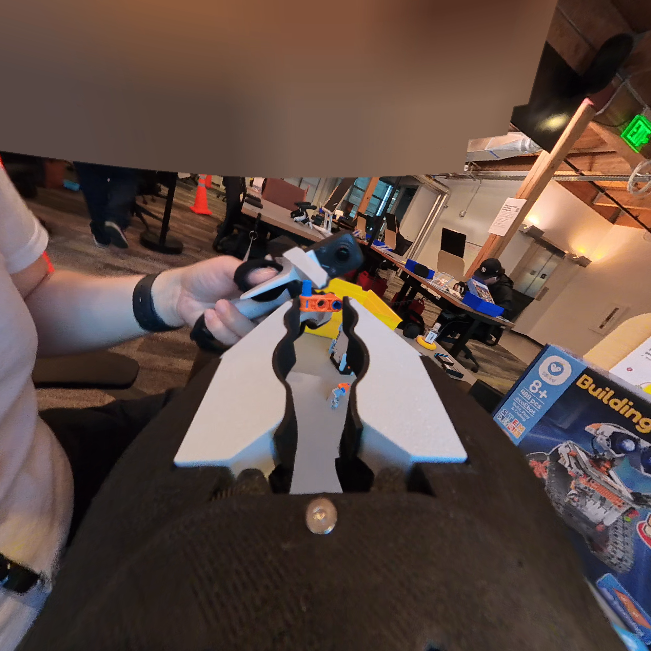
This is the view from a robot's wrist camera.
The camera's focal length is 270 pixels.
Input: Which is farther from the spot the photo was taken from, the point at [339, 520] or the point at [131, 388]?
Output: The point at [131, 388]
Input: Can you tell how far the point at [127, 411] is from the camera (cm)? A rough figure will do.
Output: 41 centimeters
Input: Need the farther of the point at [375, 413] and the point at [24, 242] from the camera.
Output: The point at [24, 242]
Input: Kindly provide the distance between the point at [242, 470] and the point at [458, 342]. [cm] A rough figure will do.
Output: 287 centimeters
